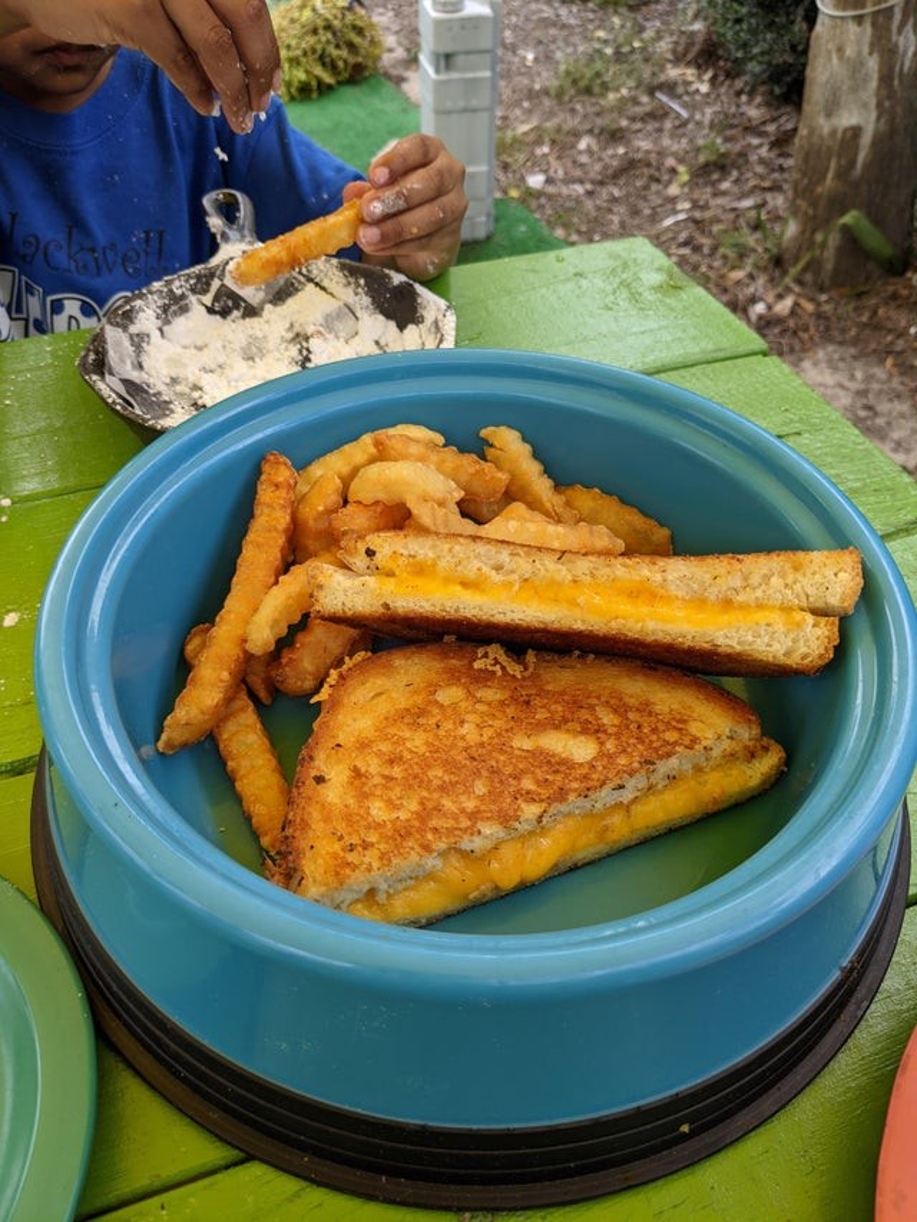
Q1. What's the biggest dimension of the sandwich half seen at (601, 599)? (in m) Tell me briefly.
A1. around 0.130 meters

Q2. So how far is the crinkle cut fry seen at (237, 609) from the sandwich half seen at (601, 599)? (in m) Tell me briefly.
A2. approx 0.091 meters

